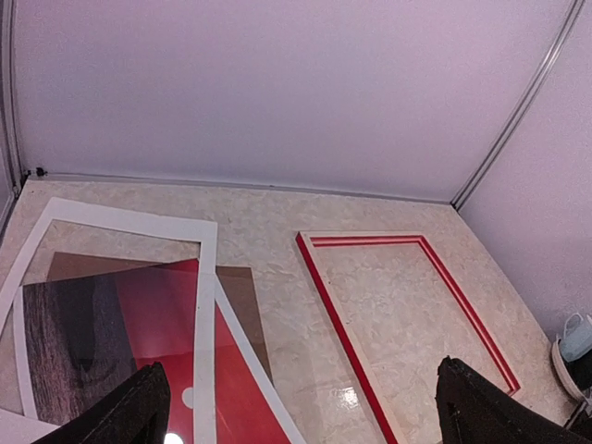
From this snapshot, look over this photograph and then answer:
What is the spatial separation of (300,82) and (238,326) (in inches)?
16.60

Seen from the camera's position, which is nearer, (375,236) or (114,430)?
(114,430)

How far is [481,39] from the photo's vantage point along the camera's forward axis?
0.581m

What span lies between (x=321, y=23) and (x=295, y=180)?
0.342 metres

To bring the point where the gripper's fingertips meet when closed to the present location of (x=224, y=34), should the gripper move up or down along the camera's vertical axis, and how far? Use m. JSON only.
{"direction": "up", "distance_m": 0.345}

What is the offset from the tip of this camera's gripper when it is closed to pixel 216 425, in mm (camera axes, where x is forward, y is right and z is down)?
(215, -90, 176)

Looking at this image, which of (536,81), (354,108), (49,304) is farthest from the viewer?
(536,81)

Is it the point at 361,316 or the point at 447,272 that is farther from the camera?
the point at 447,272

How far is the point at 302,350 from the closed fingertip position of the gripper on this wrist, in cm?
35.3

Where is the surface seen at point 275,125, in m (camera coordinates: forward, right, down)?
(0.600, -0.041, -0.184)

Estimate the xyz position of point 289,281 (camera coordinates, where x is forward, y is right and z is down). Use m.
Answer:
(0.510, -0.011, 0.093)

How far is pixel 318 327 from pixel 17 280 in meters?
0.440

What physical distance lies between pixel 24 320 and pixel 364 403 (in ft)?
1.501

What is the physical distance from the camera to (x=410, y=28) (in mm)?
527

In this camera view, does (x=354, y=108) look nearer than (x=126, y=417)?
No

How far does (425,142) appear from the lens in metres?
0.764

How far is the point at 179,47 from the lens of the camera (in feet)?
1.435

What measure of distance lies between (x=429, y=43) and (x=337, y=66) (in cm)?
21.4

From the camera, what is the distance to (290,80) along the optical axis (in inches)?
21.39

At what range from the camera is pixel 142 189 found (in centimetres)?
54.4

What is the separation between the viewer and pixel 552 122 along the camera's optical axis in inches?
27.16

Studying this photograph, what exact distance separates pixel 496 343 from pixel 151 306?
613mm

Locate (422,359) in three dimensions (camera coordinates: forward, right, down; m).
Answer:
(0.476, 0.205, 0.223)

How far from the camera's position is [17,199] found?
43.1cm

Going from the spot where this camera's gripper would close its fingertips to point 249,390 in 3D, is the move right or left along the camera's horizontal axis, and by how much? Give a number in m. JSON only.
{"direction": "left", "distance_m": 0.058}

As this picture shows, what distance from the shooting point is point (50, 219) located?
416mm

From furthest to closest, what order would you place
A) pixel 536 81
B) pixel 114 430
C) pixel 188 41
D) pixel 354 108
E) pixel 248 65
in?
1. pixel 536 81
2. pixel 354 108
3. pixel 248 65
4. pixel 188 41
5. pixel 114 430
